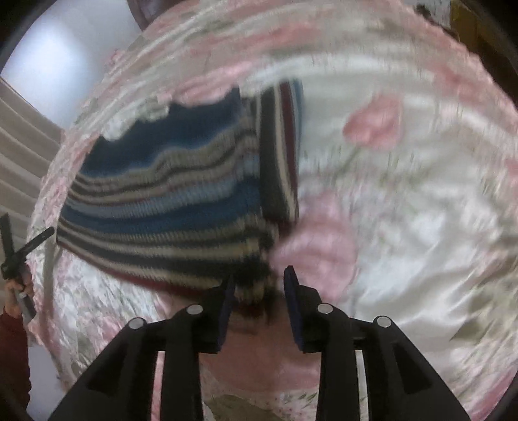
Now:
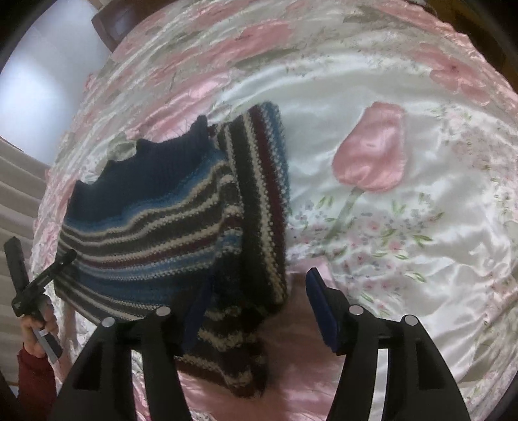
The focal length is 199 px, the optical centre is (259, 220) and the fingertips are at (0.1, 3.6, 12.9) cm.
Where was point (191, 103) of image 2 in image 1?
[226, 78]
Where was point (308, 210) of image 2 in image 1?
[321, 154]
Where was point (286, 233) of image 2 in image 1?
[302, 170]
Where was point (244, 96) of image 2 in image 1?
[275, 76]
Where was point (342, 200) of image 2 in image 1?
[348, 151]
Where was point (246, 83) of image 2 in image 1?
[277, 67]
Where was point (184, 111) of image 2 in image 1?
[218, 83]
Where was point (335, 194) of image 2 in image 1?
[343, 146]
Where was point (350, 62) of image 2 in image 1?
[365, 63]
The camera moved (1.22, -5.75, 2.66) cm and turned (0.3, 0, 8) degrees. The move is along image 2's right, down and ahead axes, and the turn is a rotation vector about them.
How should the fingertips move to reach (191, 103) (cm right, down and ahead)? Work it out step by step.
Same point in image 1: (226, 78)
Lens distortion: too large to triangulate
Depth by eye ~ 25.3 cm
Right of the camera ~ -10.3 cm
Down from the camera ~ -17.8 cm
From the fingertips = (right, down, depth) - fingertips = (-10.3, -17.8, 25.3) - (0.1, 3.6, 12.9) = (-10.4, -21.4, 12.4) cm
Is that point where the fingertips would close? no
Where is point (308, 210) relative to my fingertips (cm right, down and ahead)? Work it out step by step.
Same point in image 1: (321, 154)
Lens distortion: too large to triangulate
Depth by eye ~ 14.5 cm
Right of the camera = (x - centre x) * depth / focal length = (308 - 259) * 14.5 / 199 = 3.6 cm
Down from the camera = (y - centre y) * depth / focal length = (210 - 220) * 14.5 / 199 = -0.7 cm
From the fingertips = (right, down, depth) - fingertips = (3.6, -0.7, 14.5) - (0.1, 3.6, 12.9) = (3.5, -4.3, 1.6) cm
Is that point where the fingertips would close? no
